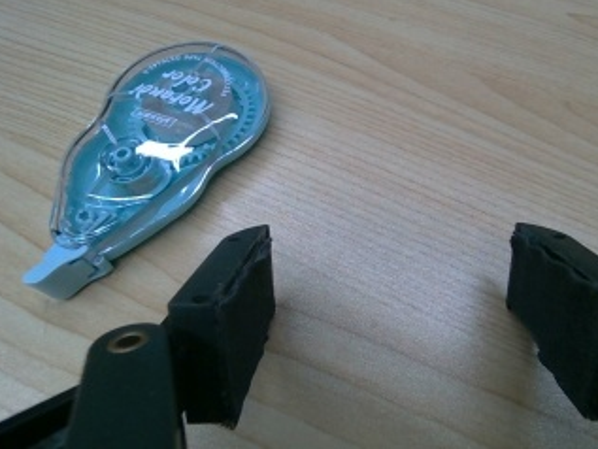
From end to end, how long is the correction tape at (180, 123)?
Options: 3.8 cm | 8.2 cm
8.2 cm
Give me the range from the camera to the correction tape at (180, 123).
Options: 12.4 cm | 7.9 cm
12.4 cm
